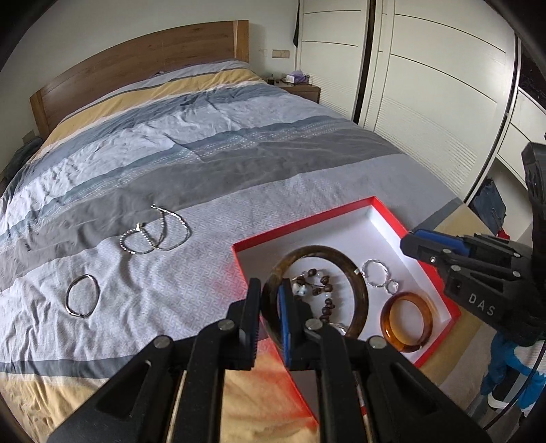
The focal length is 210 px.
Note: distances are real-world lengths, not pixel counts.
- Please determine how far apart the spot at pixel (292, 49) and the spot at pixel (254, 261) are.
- 203.8 centimetres
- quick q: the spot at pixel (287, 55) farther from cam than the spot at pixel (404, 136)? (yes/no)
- Yes
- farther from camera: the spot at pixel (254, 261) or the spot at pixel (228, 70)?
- The spot at pixel (228, 70)
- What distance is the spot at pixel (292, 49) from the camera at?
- 138.1 centimetres
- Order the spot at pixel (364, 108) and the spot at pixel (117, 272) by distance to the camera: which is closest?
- The spot at pixel (117, 272)
